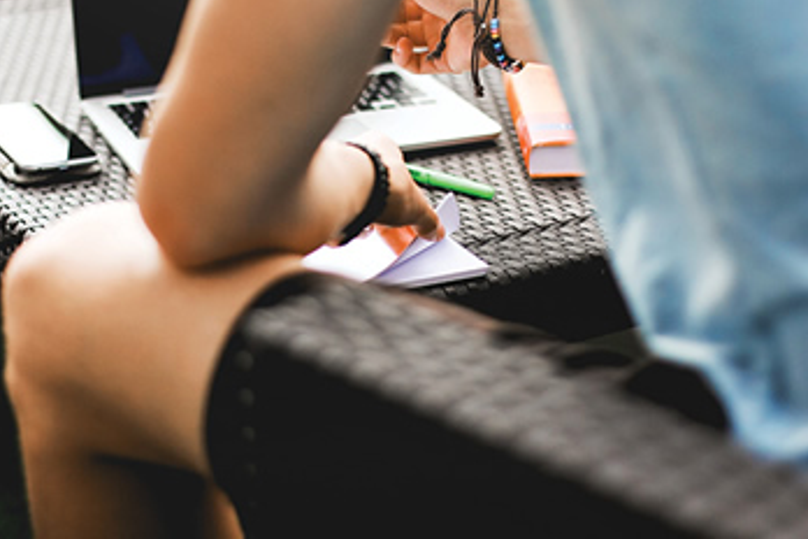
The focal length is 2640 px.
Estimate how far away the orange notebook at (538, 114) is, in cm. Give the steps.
Opposite edges: (526, 64), (558, 178)
Actual size ≈ 10.4 cm
Size in pixels = √((558 - 526)² + (178 - 64)²) = 118 px
Distance = focal length × actual size / size in pixels = 2640 × 10.4 / 118 = 232.7 cm
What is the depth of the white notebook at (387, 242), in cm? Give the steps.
Opposite edges: (307, 267), (458, 203)
Actual size ≈ 13.4 cm
Size in pixels = √((458 - 307)² + (267 - 203)²) = 164 px
Distance = focal length × actual size / size in pixels = 2640 × 13.4 / 164 = 215.7 cm
